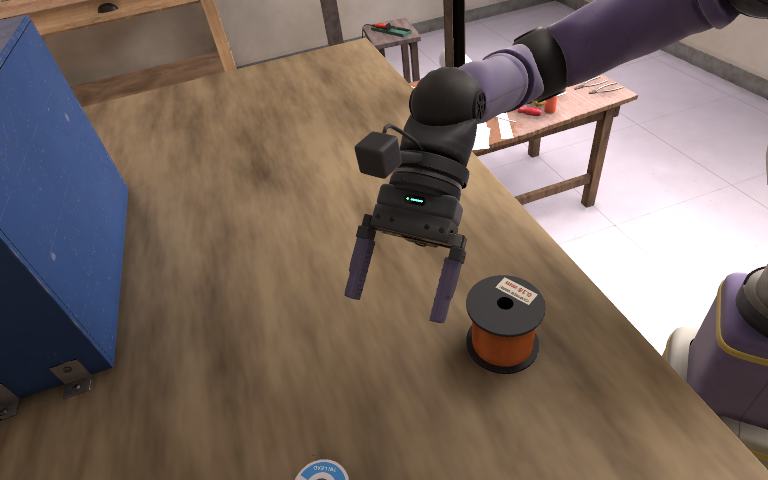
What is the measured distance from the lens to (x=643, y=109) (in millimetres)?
2727

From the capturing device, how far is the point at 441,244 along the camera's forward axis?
438 mm

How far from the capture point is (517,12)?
3.99 meters

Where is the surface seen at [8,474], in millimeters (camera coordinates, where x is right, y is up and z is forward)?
(-387, -242, 512)

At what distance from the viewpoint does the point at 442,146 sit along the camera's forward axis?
412 mm

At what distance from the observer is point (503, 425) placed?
490 millimetres

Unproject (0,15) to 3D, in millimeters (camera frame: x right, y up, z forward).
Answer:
(-1901, 1113, 2461)

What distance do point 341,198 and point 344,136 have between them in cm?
18.9

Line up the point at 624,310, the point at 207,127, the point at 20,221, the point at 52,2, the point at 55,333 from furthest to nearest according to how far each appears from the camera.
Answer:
1. the point at 52,2
2. the point at 624,310
3. the point at 207,127
4. the point at 55,333
5. the point at 20,221

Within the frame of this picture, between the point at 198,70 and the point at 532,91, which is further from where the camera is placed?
the point at 198,70

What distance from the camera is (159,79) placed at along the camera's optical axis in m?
3.18

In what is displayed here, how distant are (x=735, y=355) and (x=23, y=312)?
0.87 metres

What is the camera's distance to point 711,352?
724 millimetres

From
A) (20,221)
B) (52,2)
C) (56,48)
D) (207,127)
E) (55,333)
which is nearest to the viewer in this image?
(20,221)

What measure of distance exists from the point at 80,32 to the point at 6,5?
0.72 metres

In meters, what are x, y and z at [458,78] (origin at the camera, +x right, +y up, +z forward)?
(0.063, 0.136, 0.419)

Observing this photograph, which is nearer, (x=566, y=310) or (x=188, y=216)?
(x=566, y=310)

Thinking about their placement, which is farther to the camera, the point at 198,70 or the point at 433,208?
the point at 198,70

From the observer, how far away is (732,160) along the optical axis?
2.32 m

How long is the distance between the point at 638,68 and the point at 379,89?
8.768ft

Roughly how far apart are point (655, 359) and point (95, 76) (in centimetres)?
378.8

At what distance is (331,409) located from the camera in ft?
1.72

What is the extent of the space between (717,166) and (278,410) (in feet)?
8.14
